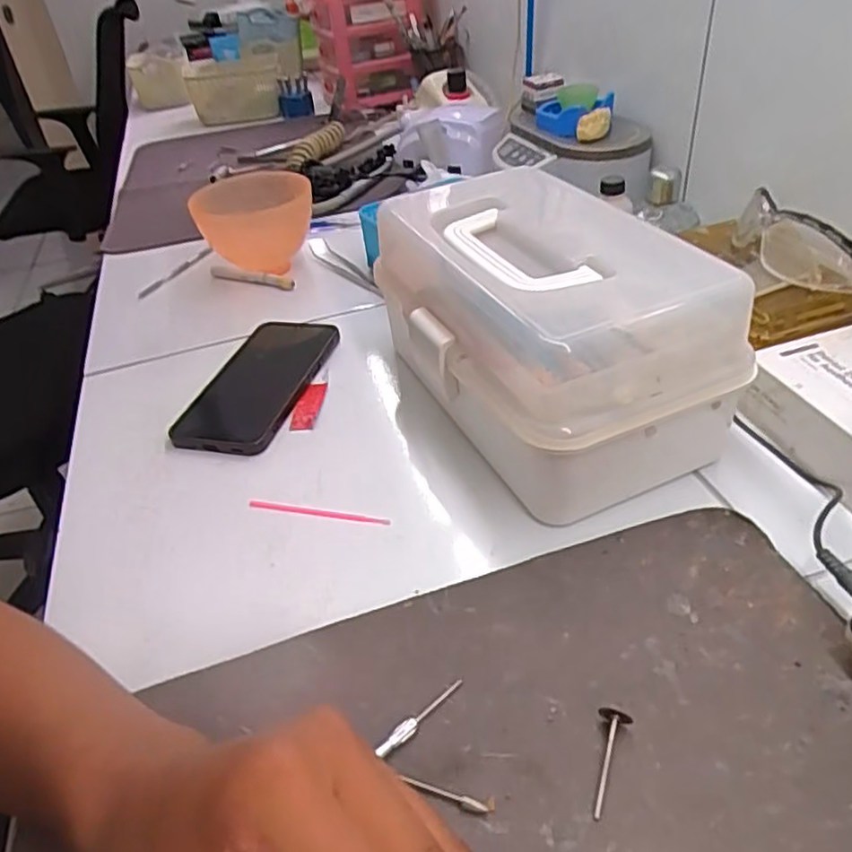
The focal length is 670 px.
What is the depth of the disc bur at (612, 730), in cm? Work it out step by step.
Edge pixels: (605, 706), (599, 820)
True span ~ 4.9 cm
Span in the image = sqrt((605 - 599)**2 + (820 - 706)**2) = 114 px
Depth = focal length * true span / span in the image = 670 * 4.9 / 114 = 28.8 cm
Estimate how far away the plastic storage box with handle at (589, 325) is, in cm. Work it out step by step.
Edge pixels: (376, 284), (754, 284)
True span ~ 25.9 cm
Span in the image = 754 - 376 = 378 px
Depth = focal length * true span / span in the image = 670 * 25.9 / 378 = 45.9 cm
